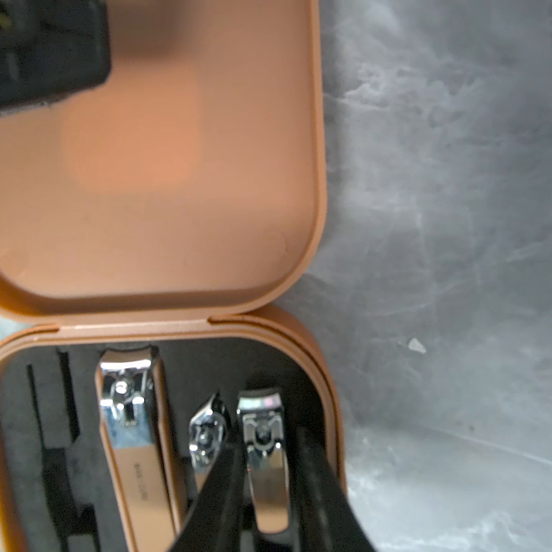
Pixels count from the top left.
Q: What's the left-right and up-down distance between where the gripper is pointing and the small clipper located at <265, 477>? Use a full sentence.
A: To line the gripper up with the small clipper located at <265, 477>, it should move 2 millimeters right and 1 millimeter down.
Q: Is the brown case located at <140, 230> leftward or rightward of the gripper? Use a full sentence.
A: The side of the gripper that the brown case located at <140, 230> is on is the left.
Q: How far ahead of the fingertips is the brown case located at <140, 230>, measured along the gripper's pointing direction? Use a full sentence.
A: For the fingertips to be even with the brown case located at <140, 230>, the arm must advance 25 millimeters.
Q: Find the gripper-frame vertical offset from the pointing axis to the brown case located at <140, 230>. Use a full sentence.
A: To bring the jaws onto the brown case located at <140, 230> vertically in the wrist view, the gripper should travel 57 millimeters up.
